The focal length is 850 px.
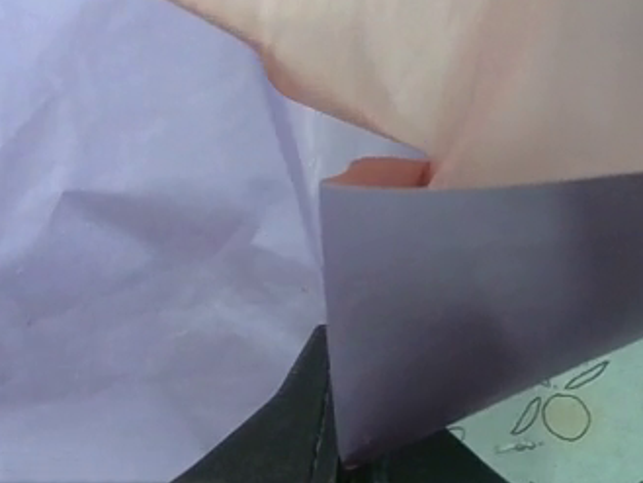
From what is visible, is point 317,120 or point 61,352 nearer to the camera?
point 317,120

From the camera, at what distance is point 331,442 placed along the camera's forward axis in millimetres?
93

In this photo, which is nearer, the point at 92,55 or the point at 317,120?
the point at 317,120

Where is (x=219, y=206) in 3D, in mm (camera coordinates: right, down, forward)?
(-23, -8, 198)

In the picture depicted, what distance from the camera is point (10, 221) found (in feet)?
0.744

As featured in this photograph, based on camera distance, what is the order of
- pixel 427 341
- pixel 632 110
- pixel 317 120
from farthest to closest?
1. pixel 317 120
2. pixel 632 110
3. pixel 427 341

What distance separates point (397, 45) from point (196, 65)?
50 mm

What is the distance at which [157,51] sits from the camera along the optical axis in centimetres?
20.2

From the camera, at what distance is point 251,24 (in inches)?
7.58

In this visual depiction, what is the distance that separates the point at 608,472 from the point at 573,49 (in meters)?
0.081

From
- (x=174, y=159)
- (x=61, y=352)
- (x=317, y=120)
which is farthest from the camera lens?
(x=61, y=352)

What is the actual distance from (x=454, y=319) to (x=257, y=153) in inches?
3.35

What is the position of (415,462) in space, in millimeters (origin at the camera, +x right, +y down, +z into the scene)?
(10, 23, 87)

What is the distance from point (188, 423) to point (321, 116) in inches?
3.21

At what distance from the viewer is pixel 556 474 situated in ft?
0.539

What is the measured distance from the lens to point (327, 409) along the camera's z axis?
0.341ft

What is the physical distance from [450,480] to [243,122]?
12.6cm

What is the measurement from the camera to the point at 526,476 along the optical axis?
6.60 inches

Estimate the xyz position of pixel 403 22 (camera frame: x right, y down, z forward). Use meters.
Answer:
(0.017, -0.045, 0.174)

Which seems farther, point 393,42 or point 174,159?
point 174,159

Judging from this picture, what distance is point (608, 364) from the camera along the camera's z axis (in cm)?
15.8

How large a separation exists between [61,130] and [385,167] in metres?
0.092

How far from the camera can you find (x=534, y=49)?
6.43 inches
